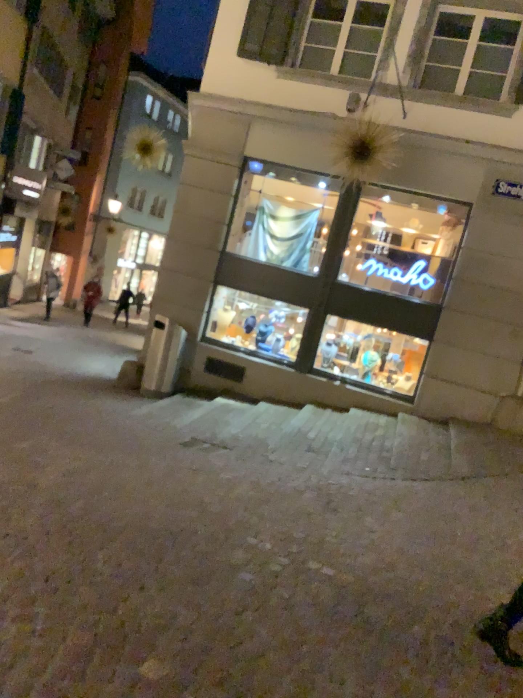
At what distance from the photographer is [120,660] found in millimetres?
2139

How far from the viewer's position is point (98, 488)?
13.0 ft

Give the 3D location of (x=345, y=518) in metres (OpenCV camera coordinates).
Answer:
(0.61, 1.26, 4.18)

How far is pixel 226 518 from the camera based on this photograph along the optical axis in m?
3.81

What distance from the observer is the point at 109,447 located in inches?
197

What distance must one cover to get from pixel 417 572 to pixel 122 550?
168 centimetres

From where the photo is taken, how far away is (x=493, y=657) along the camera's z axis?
2553mm

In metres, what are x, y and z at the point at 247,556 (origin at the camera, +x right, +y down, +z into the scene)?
(-0.07, 1.19, 3.25)

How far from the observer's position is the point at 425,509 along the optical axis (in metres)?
4.62

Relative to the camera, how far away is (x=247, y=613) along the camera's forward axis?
2.61 metres

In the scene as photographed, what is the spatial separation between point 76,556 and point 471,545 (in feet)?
8.54

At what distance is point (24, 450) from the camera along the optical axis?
4.45m

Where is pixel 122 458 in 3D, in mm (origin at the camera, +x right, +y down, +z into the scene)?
(-1127, 951, 4773)

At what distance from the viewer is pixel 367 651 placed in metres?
2.47

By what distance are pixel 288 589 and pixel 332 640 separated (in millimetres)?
452
